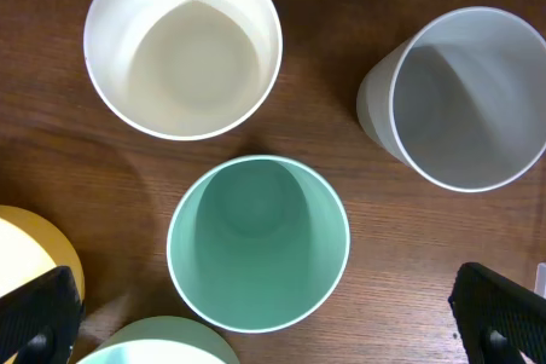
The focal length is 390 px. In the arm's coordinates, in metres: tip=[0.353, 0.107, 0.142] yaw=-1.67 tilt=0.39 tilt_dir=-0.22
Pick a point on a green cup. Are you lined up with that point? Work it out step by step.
Green cup: pixel (260, 229)
Going straight down, the gripper lands at: (257, 184)
Gap right in the picture ≈ 0.002 m
Gap up in the picture ≈ -0.029 m
Picture right, in the arm's axes = (cos(yaw), sin(yaw)) = (cos(-1.67), sin(-1.67)) = (-0.099, -0.995)
Picture up, in the arm's axes = (-sin(yaw), cos(yaw)) = (0.995, -0.099)
Move = gap right × picture right + gap up × picture up = 0.002 × (-0.099, -0.995) + (-0.029) × (0.995, -0.099) = (-0.029, 0.001) m
New position = tip + move = (0.353, 0.107) + (-0.029, 0.001) = (0.324, 0.108) m
Distance to move = √((-0.029)² + 0.001²) = 0.029 m
Lined up (within 0.02 m)? 0.029 ≥ 0.02, so no
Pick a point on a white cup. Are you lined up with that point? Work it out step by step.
White cup: pixel (460, 92)
Going straight down, the gripper lands at: (257, 184)
Gap right in the picture ≈ 0.118 m
Gap up in the picture ≈ 0.057 m
Picture right, in the arm's axes = (cos(yaw), sin(yaw)) = (cos(-1.67), sin(-1.67)) = (-0.099, -0.995)
Picture up, in the arm's axes = (-sin(yaw), cos(yaw)) = (0.995, -0.099)
Move = gap right × picture right + gap up × picture up = 0.118 × (-0.099, -0.995) + 0.057 × (0.995, -0.099) = (0.045, -0.123) m
New position = tip + move = (0.353, 0.107) + (0.045, -0.123) = (0.398, -0.016) m
Distance to move = √(0.045² + (-0.123)²) = 0.131 m
Lined up (within 0.02 m)? 0.131 ≥ 0.02, so no
